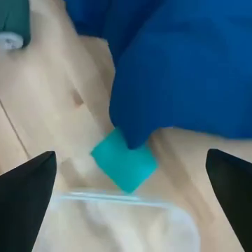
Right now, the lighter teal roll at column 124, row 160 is 9.1 cm from the gripper tips.
